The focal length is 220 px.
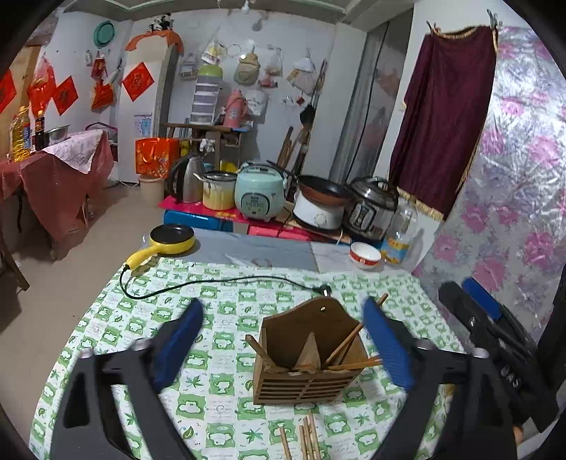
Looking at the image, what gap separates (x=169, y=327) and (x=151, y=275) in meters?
0.493

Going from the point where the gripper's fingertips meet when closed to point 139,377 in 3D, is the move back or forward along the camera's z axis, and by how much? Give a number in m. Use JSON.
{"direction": "back", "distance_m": 0.073}

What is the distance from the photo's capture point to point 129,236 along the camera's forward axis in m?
1.316

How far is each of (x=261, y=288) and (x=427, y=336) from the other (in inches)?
18.94

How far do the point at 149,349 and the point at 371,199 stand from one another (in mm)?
946

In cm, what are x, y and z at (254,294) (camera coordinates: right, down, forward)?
(-7.3, 13.0, 51.8)

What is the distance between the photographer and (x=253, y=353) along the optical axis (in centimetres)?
36.9

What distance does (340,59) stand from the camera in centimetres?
153.9

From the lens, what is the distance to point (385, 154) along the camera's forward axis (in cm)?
114.2

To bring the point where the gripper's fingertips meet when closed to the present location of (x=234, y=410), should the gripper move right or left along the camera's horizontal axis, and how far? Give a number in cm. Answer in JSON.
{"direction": "left", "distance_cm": 7.7}

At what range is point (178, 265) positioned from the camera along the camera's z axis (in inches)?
21.87

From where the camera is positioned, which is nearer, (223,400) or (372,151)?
(223,400)

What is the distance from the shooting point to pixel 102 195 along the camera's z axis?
67.23 inches

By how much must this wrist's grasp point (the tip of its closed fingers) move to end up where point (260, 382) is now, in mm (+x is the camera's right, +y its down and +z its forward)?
(-31, 150, 109)

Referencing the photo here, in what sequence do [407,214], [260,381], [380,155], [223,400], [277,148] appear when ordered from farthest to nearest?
[277,148] → [380,155] → [407,214] → [223,400] → [260,381]

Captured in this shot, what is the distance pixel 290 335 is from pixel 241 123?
6.714ft

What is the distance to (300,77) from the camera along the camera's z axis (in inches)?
69.91

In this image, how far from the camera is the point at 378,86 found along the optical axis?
172.8cm

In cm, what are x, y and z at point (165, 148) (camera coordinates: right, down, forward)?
(-99.7, -77.4, 151.2)

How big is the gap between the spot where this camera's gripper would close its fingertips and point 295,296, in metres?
0.429

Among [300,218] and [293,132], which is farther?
[293,132]

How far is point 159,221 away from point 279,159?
4.599 ft

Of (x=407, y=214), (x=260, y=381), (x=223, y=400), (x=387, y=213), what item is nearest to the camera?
(x=260, y=381)

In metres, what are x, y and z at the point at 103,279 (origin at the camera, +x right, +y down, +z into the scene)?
(-1.060, 0.224, 0.932)

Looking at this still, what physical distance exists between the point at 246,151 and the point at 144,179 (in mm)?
1135

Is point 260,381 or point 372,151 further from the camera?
point 372,151

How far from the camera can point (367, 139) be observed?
2.024m
